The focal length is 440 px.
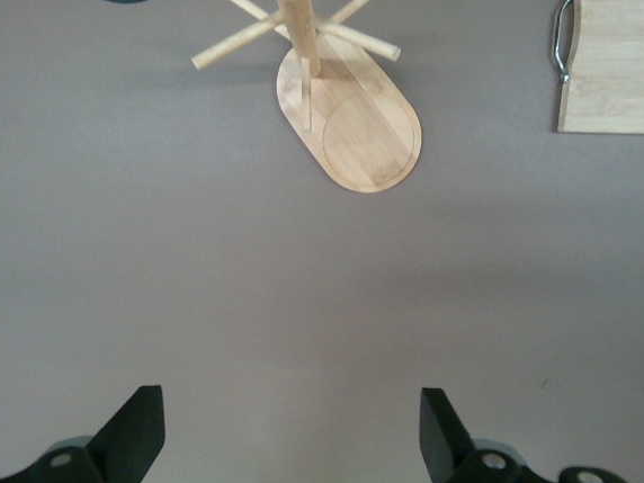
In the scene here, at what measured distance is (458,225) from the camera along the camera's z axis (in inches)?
23.71

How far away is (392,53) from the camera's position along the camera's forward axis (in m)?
0.320

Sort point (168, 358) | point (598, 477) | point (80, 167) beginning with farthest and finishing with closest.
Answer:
1. point (168, 358)
2. point (80, 167)
3. point (598, 477)

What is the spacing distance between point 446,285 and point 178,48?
48.2 centimetres

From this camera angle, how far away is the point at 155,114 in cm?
58.2

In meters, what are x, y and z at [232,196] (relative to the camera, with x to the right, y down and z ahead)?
(-0.123, -0.062, 0.600)

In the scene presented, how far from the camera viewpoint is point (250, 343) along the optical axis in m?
0.639

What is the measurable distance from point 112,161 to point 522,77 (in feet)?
1.831

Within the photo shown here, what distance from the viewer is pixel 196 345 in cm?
64.1

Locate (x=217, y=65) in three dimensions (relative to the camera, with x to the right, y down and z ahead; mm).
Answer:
(-136, -229, 570)

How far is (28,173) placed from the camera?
23.56 inches

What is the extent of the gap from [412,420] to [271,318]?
26.6 centimetres

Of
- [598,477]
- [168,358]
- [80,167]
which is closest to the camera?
[598,477]

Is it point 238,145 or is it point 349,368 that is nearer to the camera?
point 238,145

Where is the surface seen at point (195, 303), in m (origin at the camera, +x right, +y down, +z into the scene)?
(-0.184, 0.090, 0.629)

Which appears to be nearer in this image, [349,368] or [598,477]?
[598,477]

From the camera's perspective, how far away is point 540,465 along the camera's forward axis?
26.28 inches

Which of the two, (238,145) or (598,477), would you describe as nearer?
(598,477)

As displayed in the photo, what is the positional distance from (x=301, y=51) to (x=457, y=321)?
0.421 meters

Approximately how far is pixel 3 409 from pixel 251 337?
41.1 centimetres

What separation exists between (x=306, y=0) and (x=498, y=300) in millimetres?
482

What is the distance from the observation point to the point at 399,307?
0.625 meters

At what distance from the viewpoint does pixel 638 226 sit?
0.599 metres
